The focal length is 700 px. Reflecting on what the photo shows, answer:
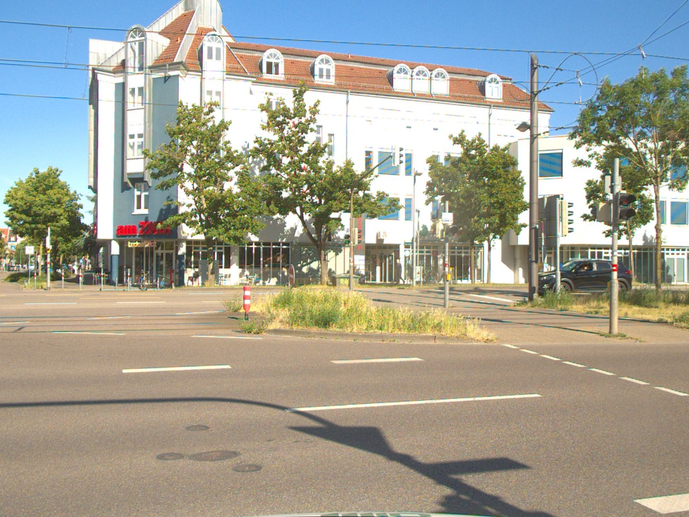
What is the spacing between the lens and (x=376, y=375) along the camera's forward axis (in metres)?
9.10

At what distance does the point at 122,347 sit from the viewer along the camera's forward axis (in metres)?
11.8

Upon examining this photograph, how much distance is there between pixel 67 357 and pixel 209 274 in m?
27.6

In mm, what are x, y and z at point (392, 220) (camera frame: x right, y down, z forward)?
(3677, -2767, 53194)

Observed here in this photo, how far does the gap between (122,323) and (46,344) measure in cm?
410

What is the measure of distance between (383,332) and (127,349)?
15.1 ft

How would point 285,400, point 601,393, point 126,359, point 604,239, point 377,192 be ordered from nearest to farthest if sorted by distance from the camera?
point 285,400
point 601,393
point 126,359
point 377,192
point 604,239

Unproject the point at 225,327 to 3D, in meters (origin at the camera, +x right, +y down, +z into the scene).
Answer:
(-2.62, 1.45, 15.36)

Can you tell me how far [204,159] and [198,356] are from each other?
28.5 m

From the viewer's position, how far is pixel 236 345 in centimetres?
1206

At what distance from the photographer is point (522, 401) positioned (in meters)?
7.60

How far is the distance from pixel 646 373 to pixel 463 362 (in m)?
2.50

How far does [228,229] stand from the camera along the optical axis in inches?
1444

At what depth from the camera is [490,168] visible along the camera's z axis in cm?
3998

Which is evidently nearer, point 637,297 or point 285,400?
point 285,400

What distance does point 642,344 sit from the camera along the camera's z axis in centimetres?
1284

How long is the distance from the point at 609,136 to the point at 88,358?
21.4 meters

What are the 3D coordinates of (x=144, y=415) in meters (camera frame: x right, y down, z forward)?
(-1.95, 1.46, 6.76)

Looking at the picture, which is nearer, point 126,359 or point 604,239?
point 126,359

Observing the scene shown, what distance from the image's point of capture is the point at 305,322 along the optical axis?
13814 mm

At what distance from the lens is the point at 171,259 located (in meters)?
53.3

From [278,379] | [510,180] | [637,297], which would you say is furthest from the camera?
[510,180]

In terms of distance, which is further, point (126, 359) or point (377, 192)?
point (377, 192)
